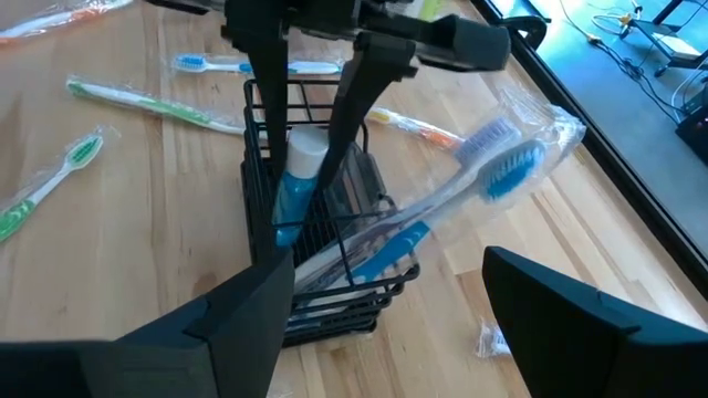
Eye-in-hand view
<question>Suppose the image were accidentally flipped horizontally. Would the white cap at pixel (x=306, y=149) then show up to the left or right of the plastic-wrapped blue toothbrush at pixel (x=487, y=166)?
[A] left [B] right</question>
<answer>B</answer>
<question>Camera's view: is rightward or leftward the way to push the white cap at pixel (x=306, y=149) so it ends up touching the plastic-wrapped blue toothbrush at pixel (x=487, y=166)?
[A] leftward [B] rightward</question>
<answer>B</answer>
